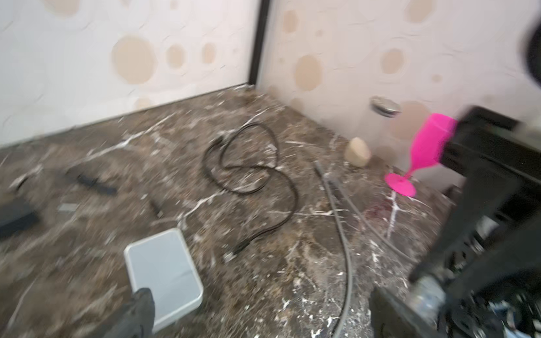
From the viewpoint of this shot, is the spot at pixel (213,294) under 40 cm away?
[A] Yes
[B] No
[A]
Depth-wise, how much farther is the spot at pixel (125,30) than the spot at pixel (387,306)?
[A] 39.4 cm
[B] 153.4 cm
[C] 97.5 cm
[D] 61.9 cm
[A]
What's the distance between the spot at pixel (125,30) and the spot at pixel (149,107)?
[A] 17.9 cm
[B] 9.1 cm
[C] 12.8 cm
[A]
